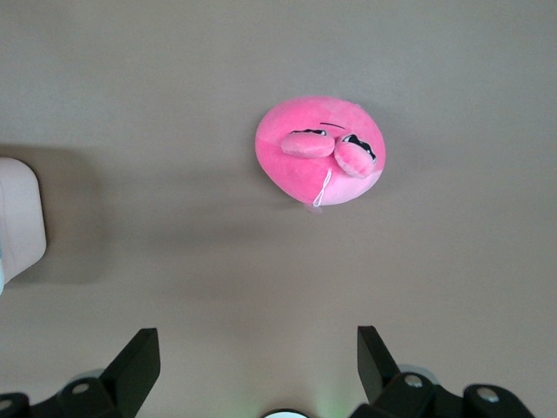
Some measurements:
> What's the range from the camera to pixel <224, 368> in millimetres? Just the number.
684
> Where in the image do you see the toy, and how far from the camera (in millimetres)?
<317, 151>, 384 millimeters
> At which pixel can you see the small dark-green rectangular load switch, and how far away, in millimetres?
not visible
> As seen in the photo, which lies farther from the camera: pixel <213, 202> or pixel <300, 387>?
pixel <300, 387>
